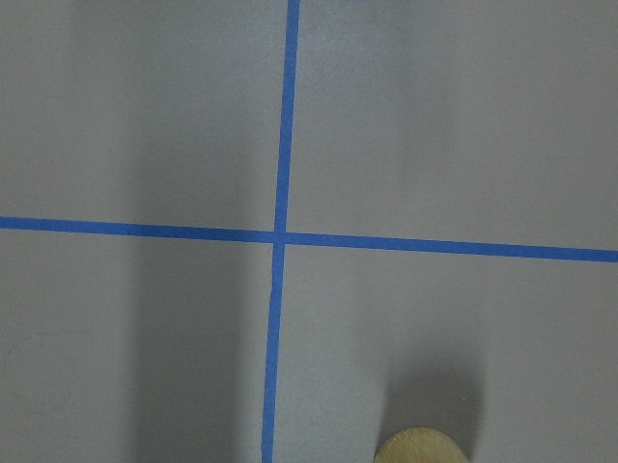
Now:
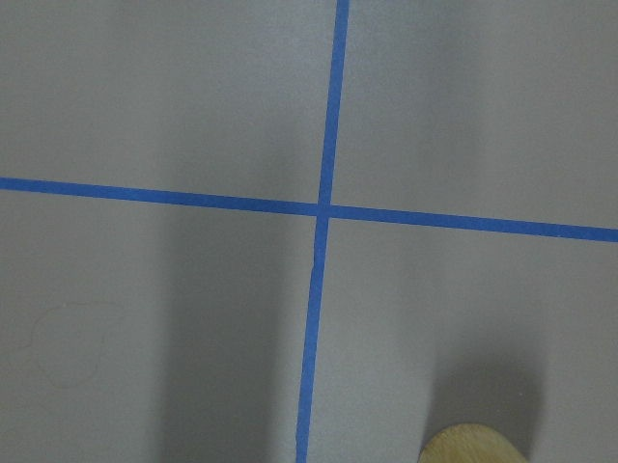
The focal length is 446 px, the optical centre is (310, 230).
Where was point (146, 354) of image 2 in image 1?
[117, 378]
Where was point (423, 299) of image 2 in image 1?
[374, 317]
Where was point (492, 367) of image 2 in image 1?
[438, 375]
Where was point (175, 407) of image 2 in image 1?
[147, 426]
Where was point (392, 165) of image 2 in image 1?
[342, 193]
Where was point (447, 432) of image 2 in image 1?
[398, 437]
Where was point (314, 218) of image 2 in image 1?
[271, 245]
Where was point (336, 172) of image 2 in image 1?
[290, 201]
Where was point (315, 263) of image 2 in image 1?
[273, 287]
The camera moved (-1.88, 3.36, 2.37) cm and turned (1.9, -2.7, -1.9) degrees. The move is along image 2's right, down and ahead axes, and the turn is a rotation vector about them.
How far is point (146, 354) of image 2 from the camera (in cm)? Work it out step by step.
In image 1: (117, 378)
Lens distortion: small
Corrected for the turn = (117, 378) rotated by (-1.9, 2.7, 1.9) degrees = (134, 385)
Shift in y = 385 - 354 = 31 px
Pixels from centre = 385 - 230 = 155 px
Depth = (focal length * move down - pixels from centre * move ahead) / shift = (446 * 3.36 - 155 * 2.37) / 31 = (1498.56 - 367.35) / 31 = 1131.21 / 31 = 36.5 cm
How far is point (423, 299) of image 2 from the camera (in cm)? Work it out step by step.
In image 1: (374, 317)
Lens distortion: small
Corrected for the turn = (374, 317) rotated by (-1.9, 2.7, 1.9) degrees = (393, 336)
Shift in y = 336 - 299 = 37 px
Pixels from centre = 336 - 230 = 106 px
Depth = (focal length * move down - pixels from centre * move ahead) / shift = (446 * 3.36 - 106 * 2.37) / 37 = (1498.56 - 251.22) / 37 = 1247.34 / 37 = 33.7 cm
